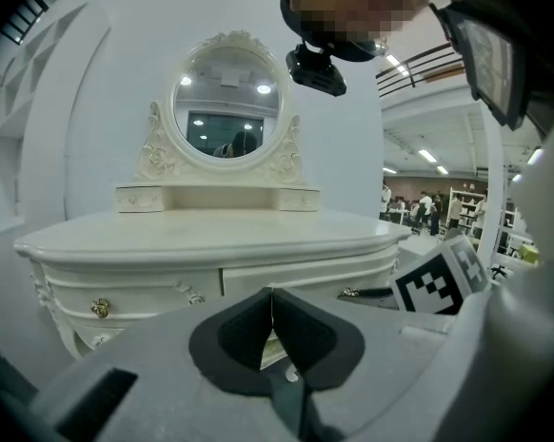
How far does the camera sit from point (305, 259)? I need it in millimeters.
~213 mm
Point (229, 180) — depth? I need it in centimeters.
~52.0 cm
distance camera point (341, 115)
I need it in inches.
~26.0 in
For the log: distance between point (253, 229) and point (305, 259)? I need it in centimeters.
~10.6 cm
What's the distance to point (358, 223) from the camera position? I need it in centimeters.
~35.5 cm
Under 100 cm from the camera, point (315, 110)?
yes
